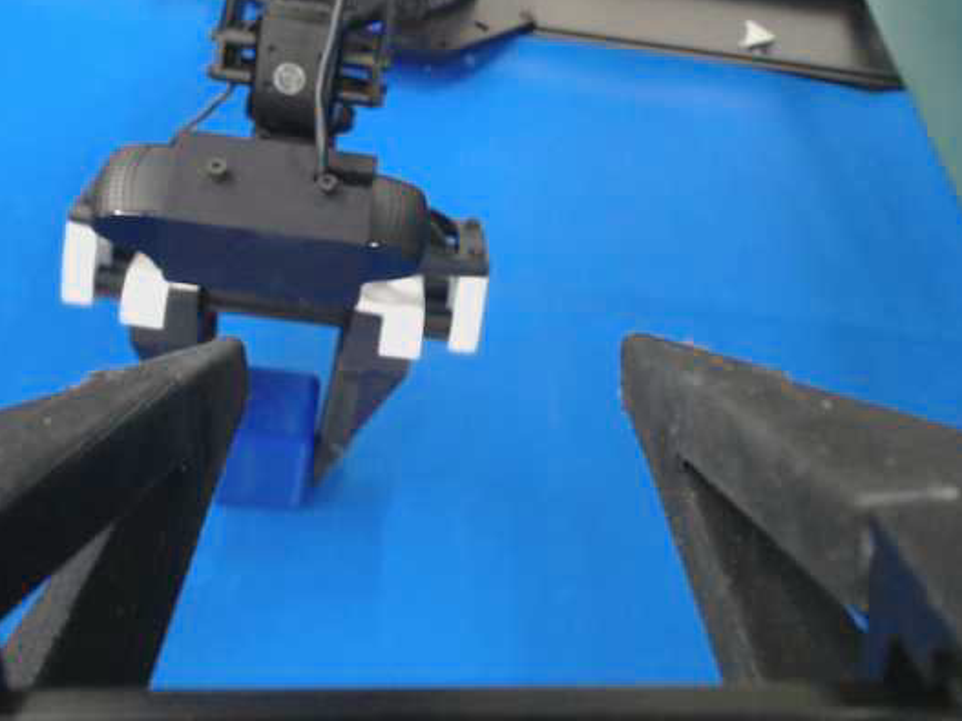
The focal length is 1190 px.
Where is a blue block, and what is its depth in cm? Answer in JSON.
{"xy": [267, 470], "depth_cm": 43.2}
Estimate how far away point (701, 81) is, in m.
0.760
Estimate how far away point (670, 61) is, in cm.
77.0
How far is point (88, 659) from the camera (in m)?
0.117
